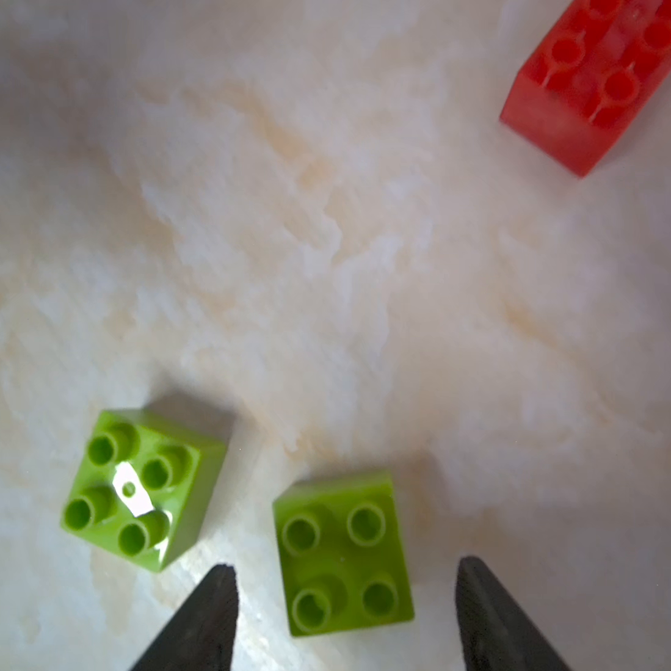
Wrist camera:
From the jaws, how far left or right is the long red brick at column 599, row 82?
Right: 66 millimeters.
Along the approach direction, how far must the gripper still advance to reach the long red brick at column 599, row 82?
Approx. 65 millimeters.
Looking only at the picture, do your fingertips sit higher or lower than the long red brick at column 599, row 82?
Lower.
